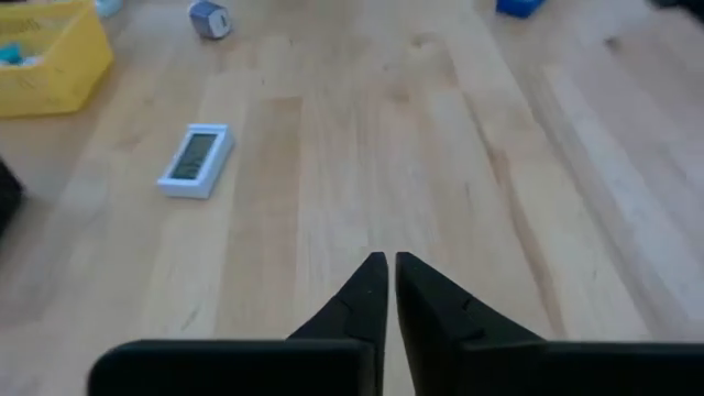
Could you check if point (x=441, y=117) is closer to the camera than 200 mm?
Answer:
no
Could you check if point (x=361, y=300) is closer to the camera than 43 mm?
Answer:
no
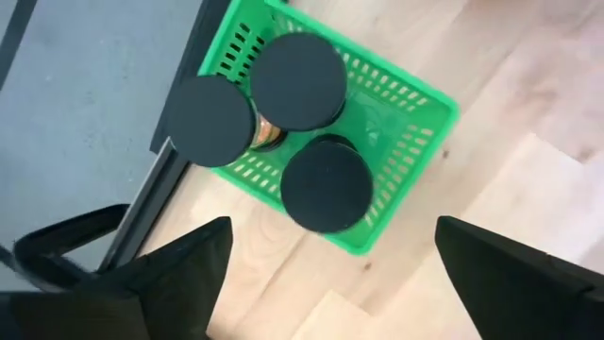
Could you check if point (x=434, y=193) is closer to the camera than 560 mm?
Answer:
yes
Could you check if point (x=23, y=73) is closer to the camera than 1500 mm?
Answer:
yes
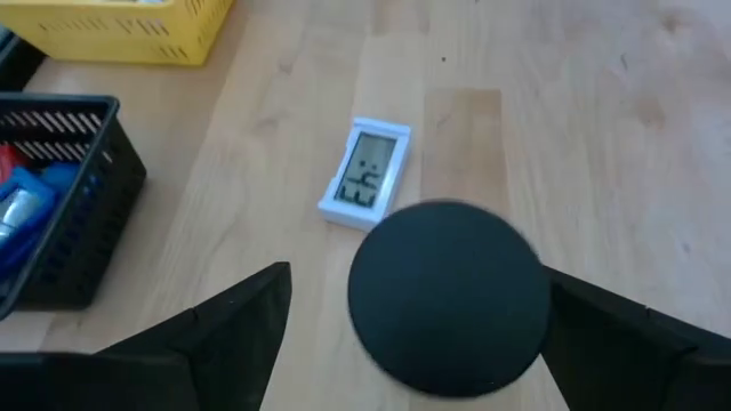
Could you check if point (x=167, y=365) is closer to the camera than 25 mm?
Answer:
no
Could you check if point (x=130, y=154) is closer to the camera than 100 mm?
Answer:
no
